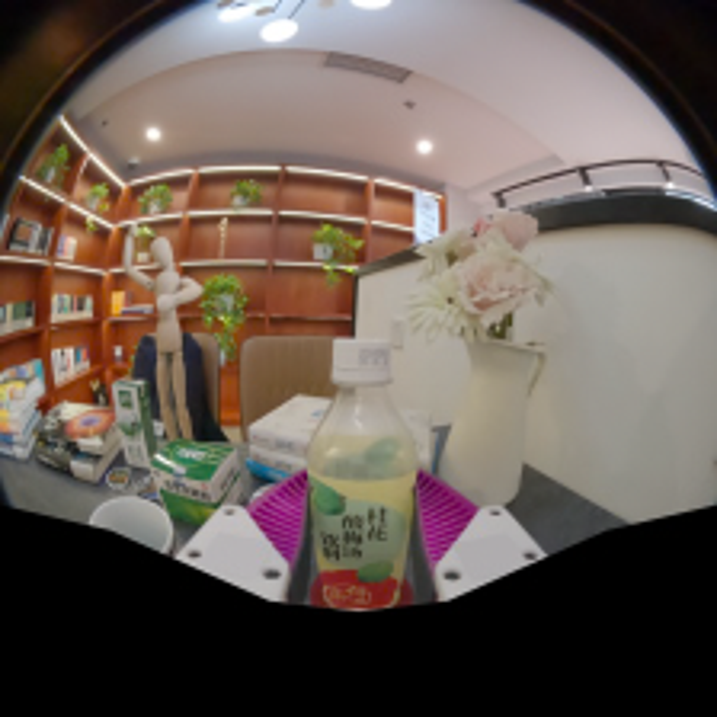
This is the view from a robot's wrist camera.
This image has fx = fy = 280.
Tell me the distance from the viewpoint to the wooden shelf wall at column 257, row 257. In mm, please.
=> ~2113 millimeters
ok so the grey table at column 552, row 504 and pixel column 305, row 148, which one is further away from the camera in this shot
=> Pixel column 305, row 148
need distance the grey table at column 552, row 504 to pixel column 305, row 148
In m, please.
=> ~2.634 meters
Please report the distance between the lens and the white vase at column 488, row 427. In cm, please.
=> ~28.7 centimeters
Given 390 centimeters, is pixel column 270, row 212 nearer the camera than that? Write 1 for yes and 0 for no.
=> 1
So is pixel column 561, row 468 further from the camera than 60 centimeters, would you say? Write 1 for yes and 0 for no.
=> 0
